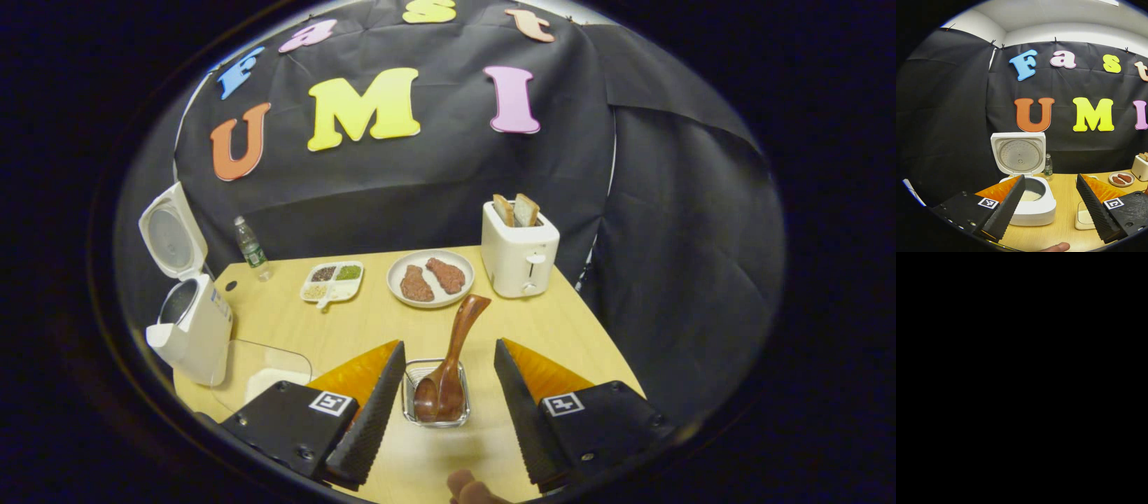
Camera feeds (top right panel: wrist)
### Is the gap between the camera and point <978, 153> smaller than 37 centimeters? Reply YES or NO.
NO

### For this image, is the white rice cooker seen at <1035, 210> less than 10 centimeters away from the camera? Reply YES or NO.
NO

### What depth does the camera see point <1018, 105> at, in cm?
About 83.2 centimeters.

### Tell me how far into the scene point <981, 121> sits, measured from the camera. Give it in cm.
Around 83.6 centimeters.

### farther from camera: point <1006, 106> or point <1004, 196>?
The more distant is point <1006, 106>.

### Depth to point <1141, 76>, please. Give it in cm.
The depth is 42.5 centimeters.

